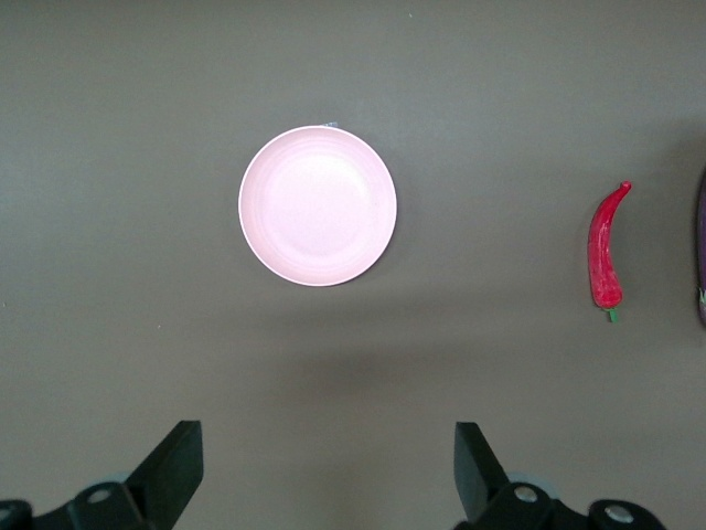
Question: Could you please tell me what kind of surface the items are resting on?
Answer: A plain, smooth grey surface

Question: From the jaws, how far left or right is the pink plate at column 317, row 205?
Answer: 4.1cm to the left

Question: wrist cam: the pink plate at column 317, row 205 above or below the jaws' center line, how far
Answer: 11.0cm up

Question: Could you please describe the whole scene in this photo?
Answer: A round pink plate and a red chili pepper with a green stem lie on a plain grey surface, seen from above. A dark purple object is partly visible at the right edge. The two black fingers of a gripper reach in from the bottom of the view.

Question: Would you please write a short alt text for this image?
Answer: A pink plate and a red chili pepper on a grey surface, viewed from above a black gripper.

